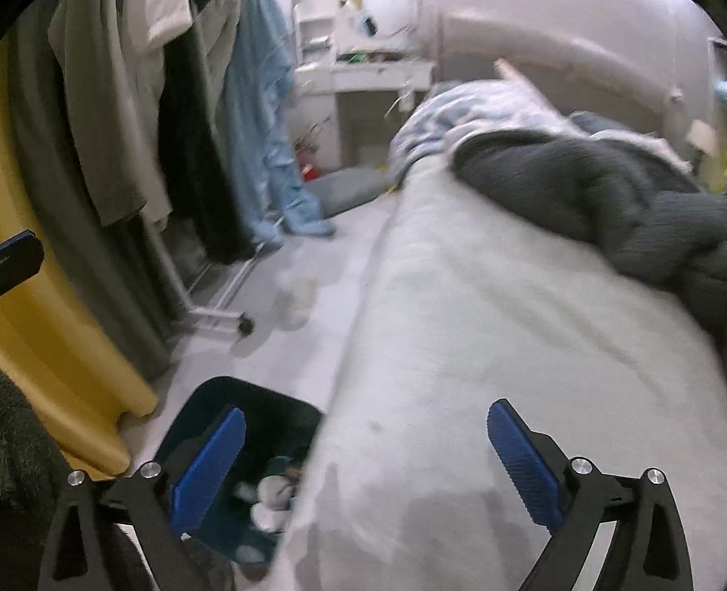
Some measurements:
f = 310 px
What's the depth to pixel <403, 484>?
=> Approximately 151 millimetres.
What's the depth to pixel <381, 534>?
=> Approximately 129 millimetres.
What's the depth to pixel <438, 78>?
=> Approximately 1203 millimetres.
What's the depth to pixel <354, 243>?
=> Approximately 1154 millimetres.
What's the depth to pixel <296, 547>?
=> Approximately 131 millimetres.
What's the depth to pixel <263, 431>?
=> Approximately 491 millimetres.
